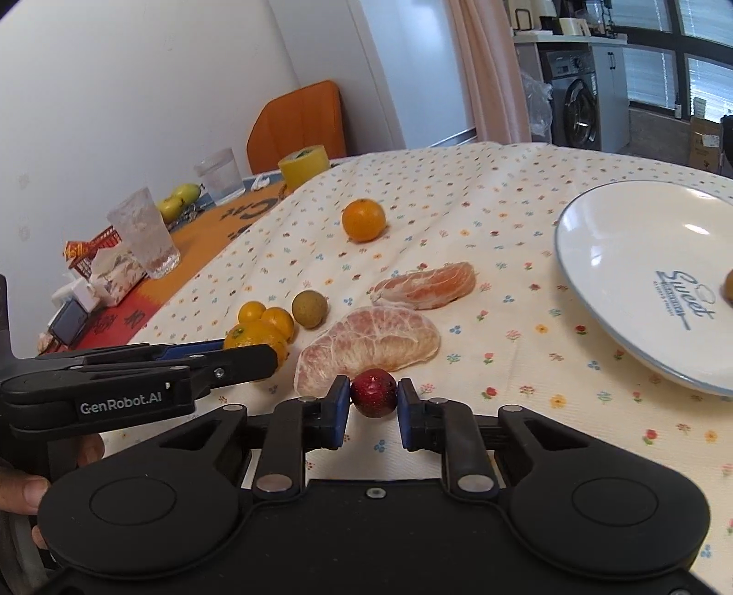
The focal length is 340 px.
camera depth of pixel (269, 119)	114.4 cm
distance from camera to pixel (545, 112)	114.1 cm
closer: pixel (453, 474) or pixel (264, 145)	Pixel (453, 474)
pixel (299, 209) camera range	40.1 cm
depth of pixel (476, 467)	6.1 cm
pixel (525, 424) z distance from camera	7.8 cm
